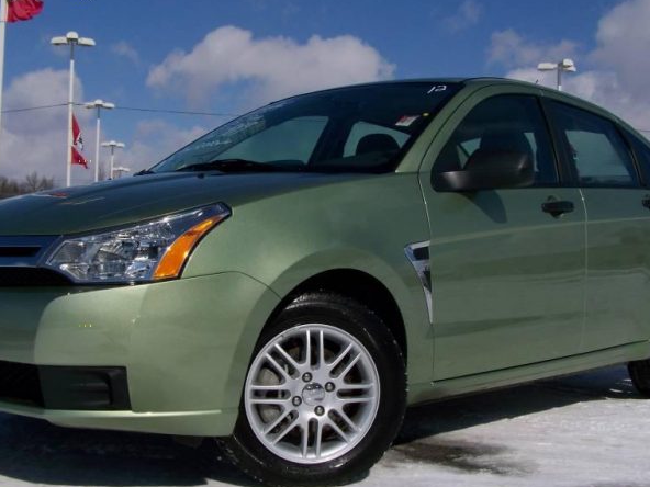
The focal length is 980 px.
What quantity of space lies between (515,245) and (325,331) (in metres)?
1.06

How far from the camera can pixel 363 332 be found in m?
3.44

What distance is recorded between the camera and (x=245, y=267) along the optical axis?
313 centimetres

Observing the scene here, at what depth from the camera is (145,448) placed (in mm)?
3806

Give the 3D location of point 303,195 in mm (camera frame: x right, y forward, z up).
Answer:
(-74, 3386, 164)

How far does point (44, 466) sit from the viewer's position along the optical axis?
3502mm

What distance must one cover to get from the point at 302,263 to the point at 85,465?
1128mm

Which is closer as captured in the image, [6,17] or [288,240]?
[288,240]

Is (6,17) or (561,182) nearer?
(561,182)

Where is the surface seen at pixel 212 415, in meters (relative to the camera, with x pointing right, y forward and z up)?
(-0.36, 3.08, -0.54)

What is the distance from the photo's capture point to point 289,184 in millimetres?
3458

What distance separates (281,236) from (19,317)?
0.88 meters

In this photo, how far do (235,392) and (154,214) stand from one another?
0.63 metres

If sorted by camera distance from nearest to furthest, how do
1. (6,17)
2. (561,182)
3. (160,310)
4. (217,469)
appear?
(160,310), (217,469), (561,182), (6,17)

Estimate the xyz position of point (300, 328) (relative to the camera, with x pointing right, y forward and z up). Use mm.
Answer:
(-84, 3311, -288)

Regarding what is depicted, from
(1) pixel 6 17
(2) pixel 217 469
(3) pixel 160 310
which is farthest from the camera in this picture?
(1) pixel 6 17

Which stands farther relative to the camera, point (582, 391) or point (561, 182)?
point (582, 391)

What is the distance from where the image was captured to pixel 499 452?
3987 millimetres

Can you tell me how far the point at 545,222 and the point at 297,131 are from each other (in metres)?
1.14

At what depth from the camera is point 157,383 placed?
9.91 feet

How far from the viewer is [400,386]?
3531mm

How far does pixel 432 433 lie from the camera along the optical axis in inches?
169

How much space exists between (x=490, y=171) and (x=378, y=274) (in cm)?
71
